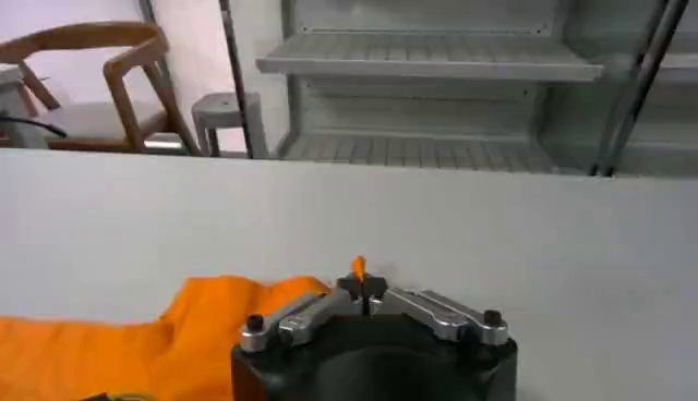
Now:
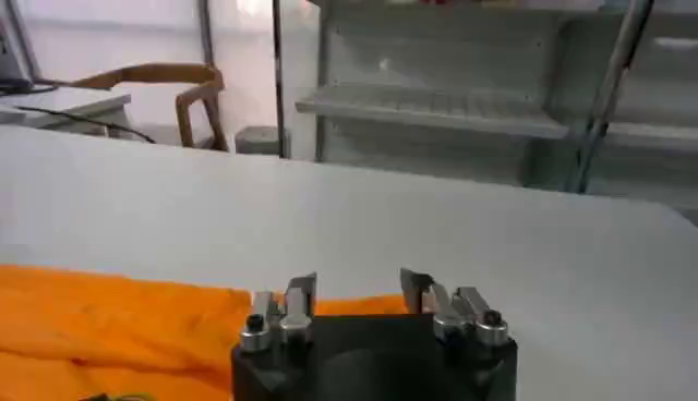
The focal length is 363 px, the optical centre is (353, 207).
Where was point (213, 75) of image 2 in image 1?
[153, 34]
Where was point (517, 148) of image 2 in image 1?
[529, 95]
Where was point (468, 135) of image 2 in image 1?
[469, 84]
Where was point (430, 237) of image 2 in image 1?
[521, 329]
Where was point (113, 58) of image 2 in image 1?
[28, 20]
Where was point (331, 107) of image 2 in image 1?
[301, 63]
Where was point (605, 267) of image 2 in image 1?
out of view
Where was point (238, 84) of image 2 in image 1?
[188, 42]
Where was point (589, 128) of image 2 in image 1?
[637, 64]
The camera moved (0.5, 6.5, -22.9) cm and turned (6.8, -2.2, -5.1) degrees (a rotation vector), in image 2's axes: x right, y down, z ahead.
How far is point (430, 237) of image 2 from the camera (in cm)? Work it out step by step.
In image 1: (521, 329)
Lens distortion: small
With the camera's turn undone = (521, 329) rotated by (-6.8, 2.2, 5.1) degrees = (533, 399)
Disparity in y = 399 - 237 = 162 px
Pixels from centre = 399 - 207 = 192 px
Depth = (focal length * move down - pixels from centre * move ahead) / disparity = (363 * 6.5 - 192 * (-22.9)) / 162 = (2359.5 - (-4396.8)) / 162 = 6756.3 / 162 = 41.7 cm
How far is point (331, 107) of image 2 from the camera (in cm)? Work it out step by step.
In image 1: (301, 63)
Lens distortion: small
With the camera's turn undone = (301, 63) rotated by (-6.8, 2.2, 5.1) degrees = (327, 108)
Disparity in x = 327 - 331 = -4 px, too small to triangulate
Depth by eye ≈ 126.6 cm
